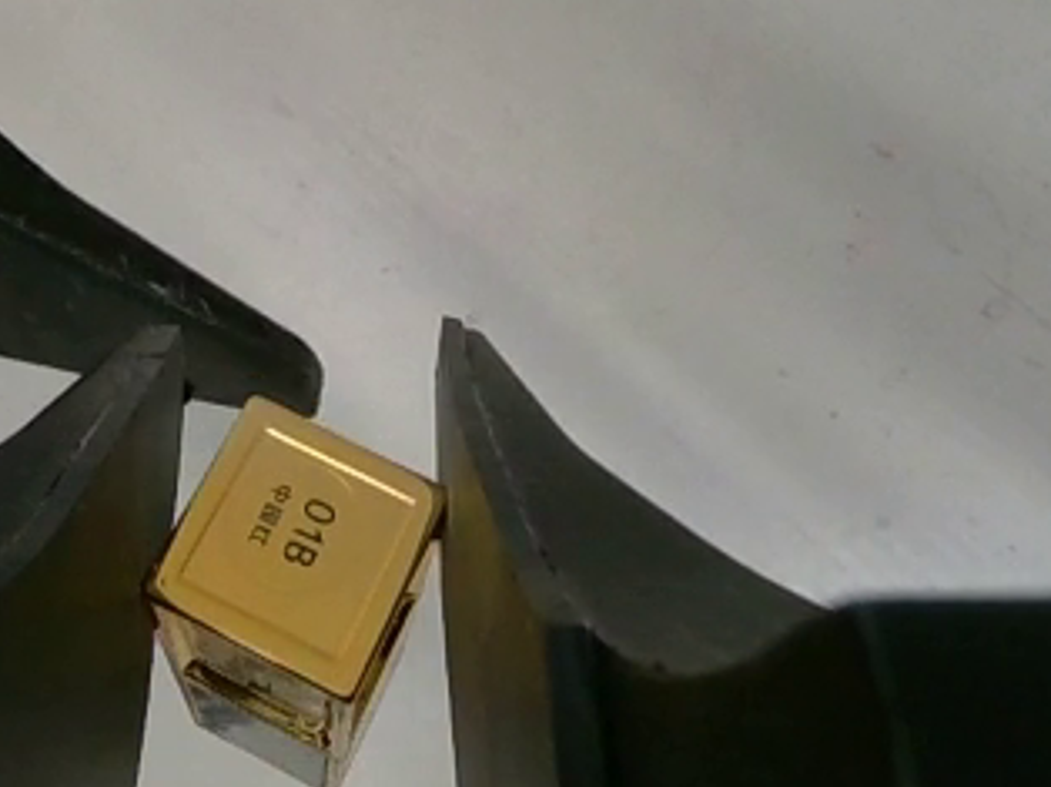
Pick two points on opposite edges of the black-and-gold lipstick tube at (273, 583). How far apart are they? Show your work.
Physical size: about 2.4 cm
Opposite edges: (175, 534), (397, 645)
Apparent size = sqrt((397 - 175)^2 + (645 - 534)^2) = 248 px
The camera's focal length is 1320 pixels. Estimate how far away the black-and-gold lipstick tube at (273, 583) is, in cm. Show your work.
Distance = focal length * physical size / apparent size = 1320 * 2.4 / 248 = 12.8 cm
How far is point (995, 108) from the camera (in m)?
0.270
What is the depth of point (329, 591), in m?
0.123
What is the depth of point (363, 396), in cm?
35.5
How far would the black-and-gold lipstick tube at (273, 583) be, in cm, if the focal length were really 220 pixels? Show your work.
Distance = focal length * physical size / apparent size = 220 * 2.4 / 248 = 2.1 cm
